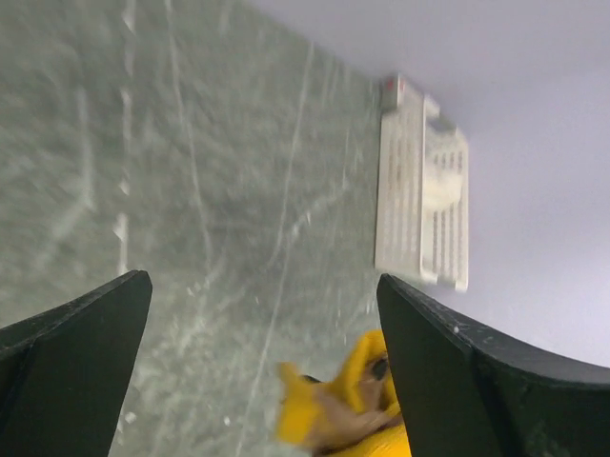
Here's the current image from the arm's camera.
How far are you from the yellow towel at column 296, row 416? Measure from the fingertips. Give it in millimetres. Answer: 90
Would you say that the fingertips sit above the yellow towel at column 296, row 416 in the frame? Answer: yes
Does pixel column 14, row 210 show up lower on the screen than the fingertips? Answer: no
